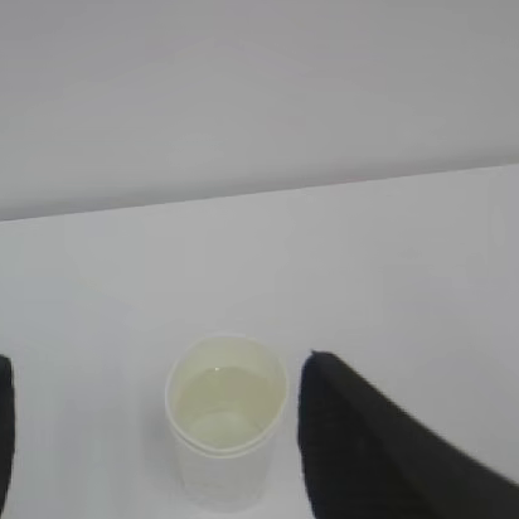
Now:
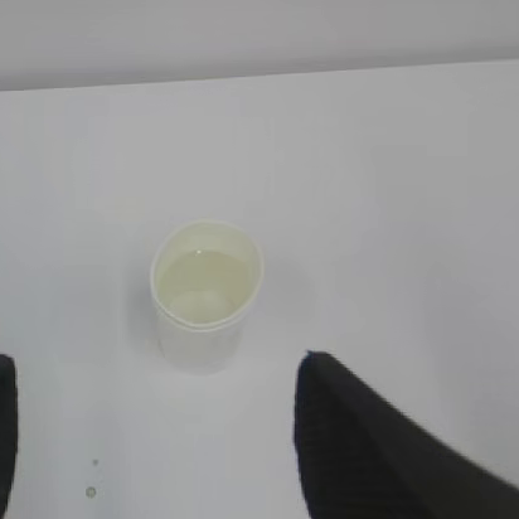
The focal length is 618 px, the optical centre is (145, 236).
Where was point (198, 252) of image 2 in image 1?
[215, 369]
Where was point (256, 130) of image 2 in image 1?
[266, 243]
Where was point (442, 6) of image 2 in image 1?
[439, 116]
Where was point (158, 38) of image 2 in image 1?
[161, 160]
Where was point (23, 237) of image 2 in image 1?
[29, 364]
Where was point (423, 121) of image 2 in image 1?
[437, 226]
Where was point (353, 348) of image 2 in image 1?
hidden
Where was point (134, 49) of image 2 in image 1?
[138, 172]
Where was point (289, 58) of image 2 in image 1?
[292, 173]
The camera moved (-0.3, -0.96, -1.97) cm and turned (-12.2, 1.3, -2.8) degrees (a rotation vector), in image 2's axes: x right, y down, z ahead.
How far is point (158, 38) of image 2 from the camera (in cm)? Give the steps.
Match in image 1: (161, 160)
Lens distortion: small
With the camera's turn undone = (161, 160) rotated by (12.2, -1.3, 2.8) degrees = (155, 21)
Disparity in y = 21 − 38 = -17 px
Pixels from centre = 21 − 236 = -215 px
Depth = (focal length × move down − pixels from centre × move ahead) / disparity = (618 × (-0.96) − (-215) × (-1.97)) / (-17) = (-593.28 − 423.55) / (-17) = -1016.83 / (-17) = 59.8 cm
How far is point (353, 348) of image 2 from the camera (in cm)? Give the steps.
Match in image 1: hidden, so can't triangulate
Depth ≈ 43.2 cm
